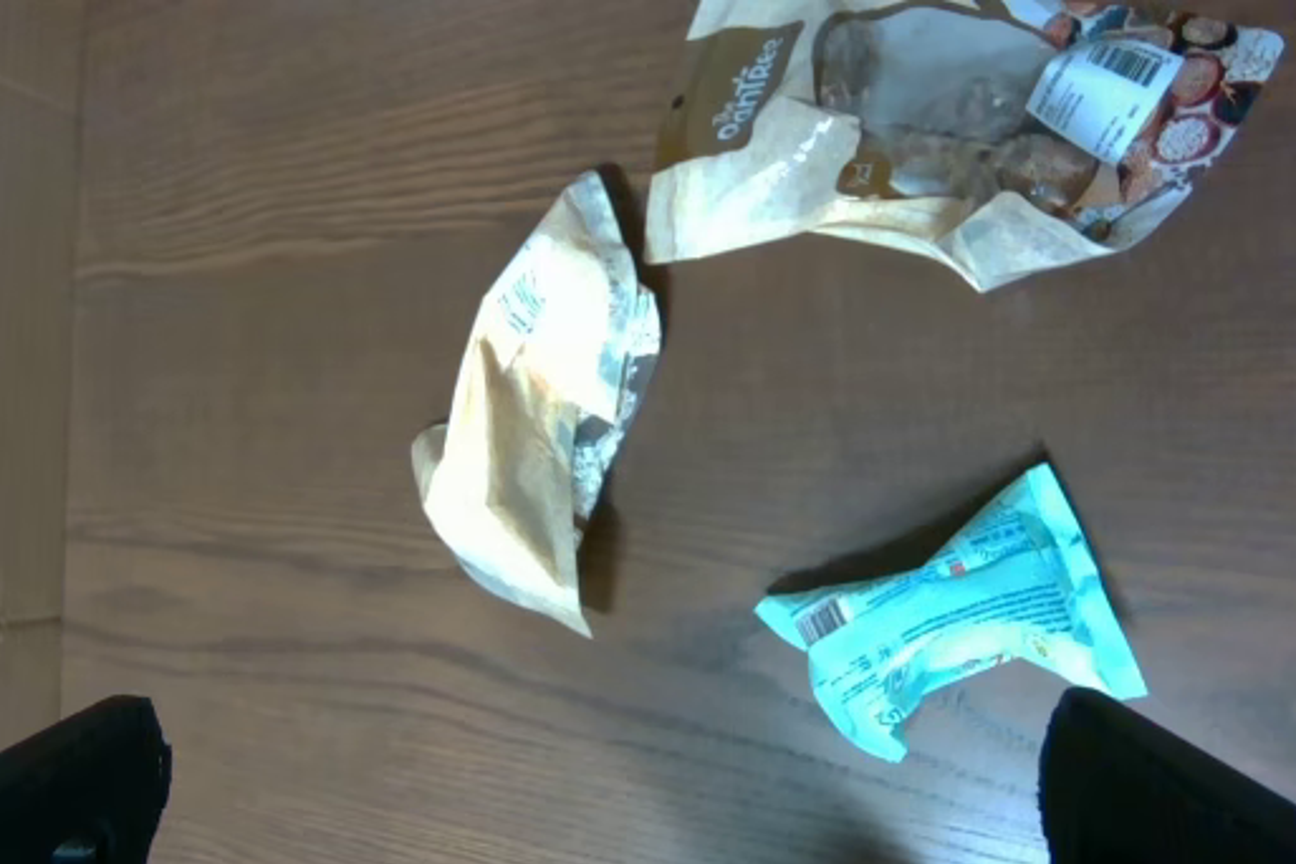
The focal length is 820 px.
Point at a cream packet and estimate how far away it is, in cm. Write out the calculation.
Position in the image: (546, 402)
Opposite edges: (489, 588), (591, 171)
Size in pixels = √((591 - 489)² + (588 - 171)²) = 429 px
Actual size ≈ 20.7 cm
Depth = focal length · actual size / size in pixels = 820 · 20.7 / 429 = 39.6 cm
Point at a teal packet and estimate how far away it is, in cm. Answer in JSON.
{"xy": [951, 620], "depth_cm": 30.2}
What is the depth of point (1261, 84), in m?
0.295
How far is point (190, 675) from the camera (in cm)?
54.7
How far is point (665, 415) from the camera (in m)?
0.400
